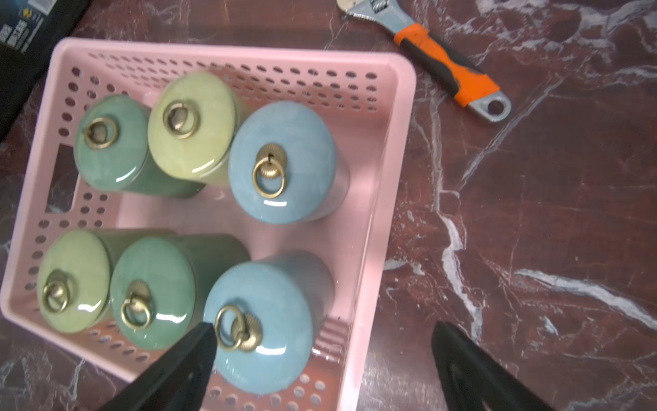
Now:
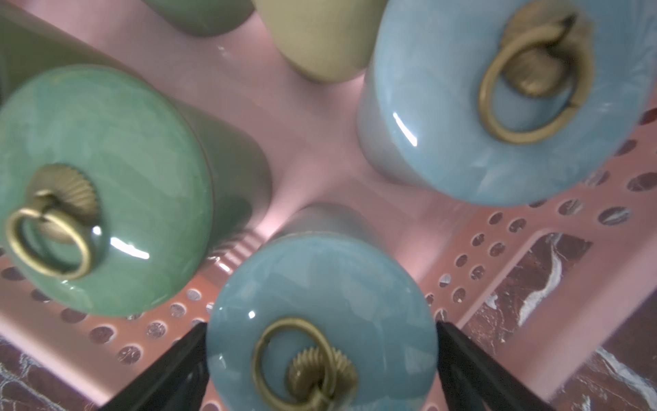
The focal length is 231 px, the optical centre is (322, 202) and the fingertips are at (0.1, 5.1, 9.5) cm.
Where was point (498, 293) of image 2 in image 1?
[419, 261]
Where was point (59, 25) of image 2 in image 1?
[132, 223]
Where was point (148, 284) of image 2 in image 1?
[173, 325]
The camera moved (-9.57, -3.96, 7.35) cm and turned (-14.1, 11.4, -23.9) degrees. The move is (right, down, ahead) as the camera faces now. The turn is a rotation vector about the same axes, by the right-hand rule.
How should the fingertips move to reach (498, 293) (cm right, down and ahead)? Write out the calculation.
Match in image 1: (419, 261)
Lens distortion: small
Corrected for the turn = (419, 261) rotated by (14.1, -11.4, 23.9) degrees = (349, 225)
Parallax in x = 349 - 498 = -149 px
Pixels from centre = 349 - 322 = 27 px
Depth = (focal length * move right - pixels from centre * move ahead) / parallax = (231 * (-9.57) - 27 * 7.35) / (-149) = (-2210.67 - 198.45) / (-149) = -2409.12 / (-149) = 16.2 cm
Right of the camera ~ 12.4 cm
Down from the camera ~ 5.9 cm
From the fingertips = (right, down, depth) - fingertips = (12.4, 5.9, 16.2) - (0.1, 5.1, 9.5) = (12.3, 0.8, 6.7) cm
Between the fingers? no
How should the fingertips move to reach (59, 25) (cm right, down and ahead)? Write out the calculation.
Match in image 1: (132, 223)
Lens distortion: small, but non-square pixels can throw off triangulation
Depth ~ 15.2 cm
Right of the camera ~ -17.4 cm
Down from the camera ~ -10.9 cm
From the fingertips = (right, down, depth) - fingertips = (-17.4, -10.9, 15.2) - (0.1, 5.1, 9.5) = (-17.5, -16.0, 5.7) cm
Between the fingers? no
